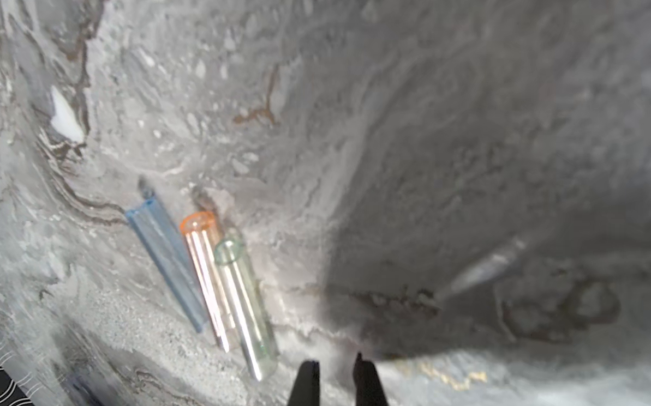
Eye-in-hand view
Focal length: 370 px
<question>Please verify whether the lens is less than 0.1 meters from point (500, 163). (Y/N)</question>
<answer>Y.</answer>
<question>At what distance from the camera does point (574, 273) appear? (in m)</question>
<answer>0.061 meters.</answer>
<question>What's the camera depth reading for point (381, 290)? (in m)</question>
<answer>0.089 meters.</answer>
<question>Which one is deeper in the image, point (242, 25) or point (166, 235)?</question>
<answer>Point (166, 235).</answer>
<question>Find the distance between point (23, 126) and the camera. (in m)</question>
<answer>0.162 meters.</answer>
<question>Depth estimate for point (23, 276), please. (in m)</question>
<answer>0.292 meters.</answer>
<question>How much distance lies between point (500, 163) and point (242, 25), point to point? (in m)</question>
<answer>0.056 meters.</answer>
